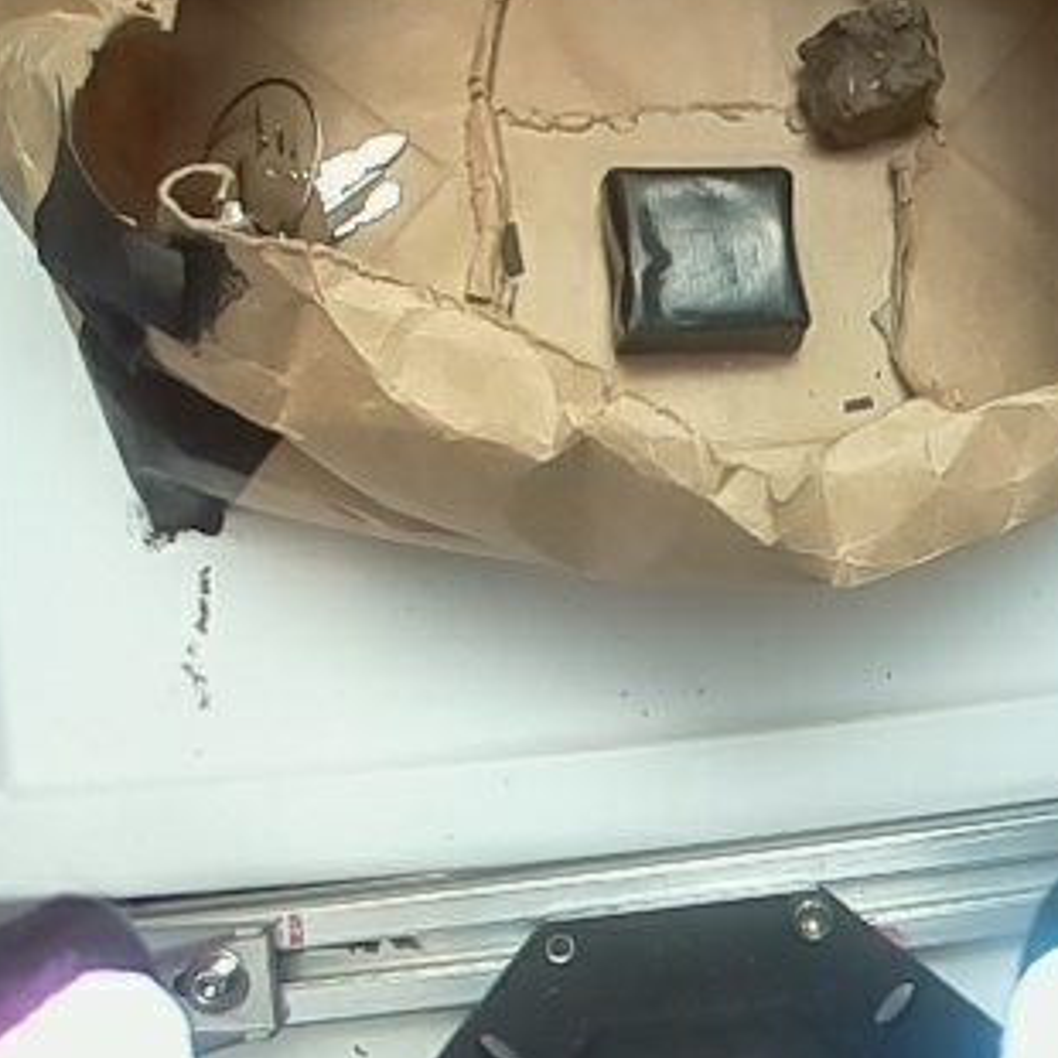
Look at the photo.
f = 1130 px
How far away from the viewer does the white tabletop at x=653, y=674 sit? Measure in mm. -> Approx. 288 mm
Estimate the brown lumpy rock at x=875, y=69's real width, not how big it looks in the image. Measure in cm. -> Approx. 3.5 cm
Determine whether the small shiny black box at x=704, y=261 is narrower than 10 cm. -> Yep
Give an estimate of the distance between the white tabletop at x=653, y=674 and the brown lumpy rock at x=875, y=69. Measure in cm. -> Approx. 15.9 cm
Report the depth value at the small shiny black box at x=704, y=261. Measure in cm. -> Approx. 28.0 cm
